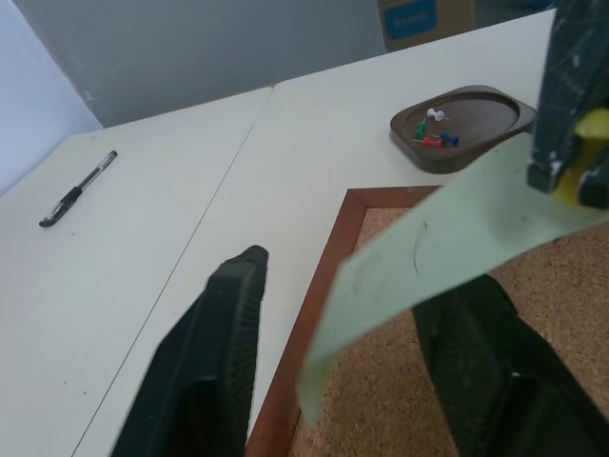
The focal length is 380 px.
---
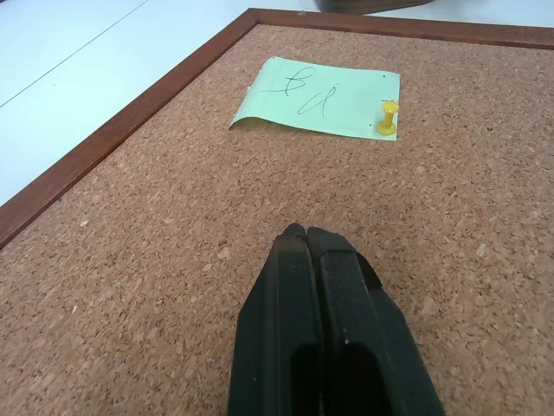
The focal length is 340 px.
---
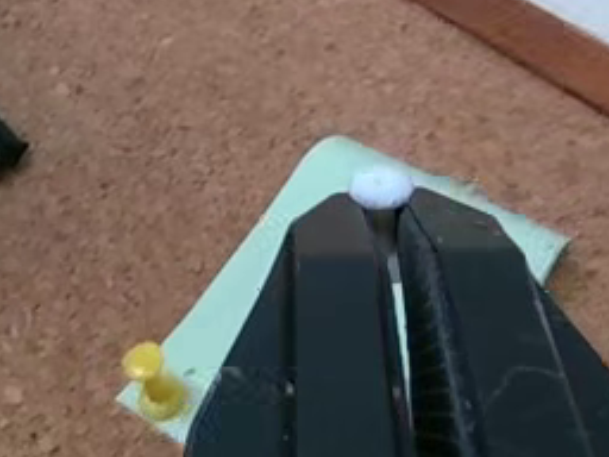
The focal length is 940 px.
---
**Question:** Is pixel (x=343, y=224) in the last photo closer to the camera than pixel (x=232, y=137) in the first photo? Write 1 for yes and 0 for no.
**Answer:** 1

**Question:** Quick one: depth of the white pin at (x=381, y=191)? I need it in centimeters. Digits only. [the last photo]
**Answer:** 9.6

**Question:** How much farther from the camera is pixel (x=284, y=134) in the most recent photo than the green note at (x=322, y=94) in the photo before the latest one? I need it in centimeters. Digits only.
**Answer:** 3.6

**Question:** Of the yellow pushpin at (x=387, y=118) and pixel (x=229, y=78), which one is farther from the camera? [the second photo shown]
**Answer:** pixel (x=229, y=78)

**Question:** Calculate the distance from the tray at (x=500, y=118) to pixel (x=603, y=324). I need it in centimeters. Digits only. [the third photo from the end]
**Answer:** 17.4

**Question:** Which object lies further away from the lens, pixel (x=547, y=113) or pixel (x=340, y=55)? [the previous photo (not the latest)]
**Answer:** pixel (x=340, y=55)

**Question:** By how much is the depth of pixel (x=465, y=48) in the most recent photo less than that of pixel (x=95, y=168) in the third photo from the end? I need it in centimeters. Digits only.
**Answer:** 27.0

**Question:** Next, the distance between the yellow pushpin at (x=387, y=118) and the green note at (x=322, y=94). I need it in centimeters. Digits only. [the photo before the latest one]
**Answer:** 3.9

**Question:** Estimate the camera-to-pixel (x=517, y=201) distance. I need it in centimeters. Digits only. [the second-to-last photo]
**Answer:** 10.7

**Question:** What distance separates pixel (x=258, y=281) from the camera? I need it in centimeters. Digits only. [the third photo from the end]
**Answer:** 8.7

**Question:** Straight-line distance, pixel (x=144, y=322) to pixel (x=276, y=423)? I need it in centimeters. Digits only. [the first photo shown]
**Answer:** 13.1

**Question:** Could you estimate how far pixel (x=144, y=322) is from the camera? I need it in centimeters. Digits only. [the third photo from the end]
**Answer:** 24.5

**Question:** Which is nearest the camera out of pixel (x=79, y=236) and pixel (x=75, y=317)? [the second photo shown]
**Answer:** pixel (x=75, y=317)

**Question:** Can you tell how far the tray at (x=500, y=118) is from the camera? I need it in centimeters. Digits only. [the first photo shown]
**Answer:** 26.8

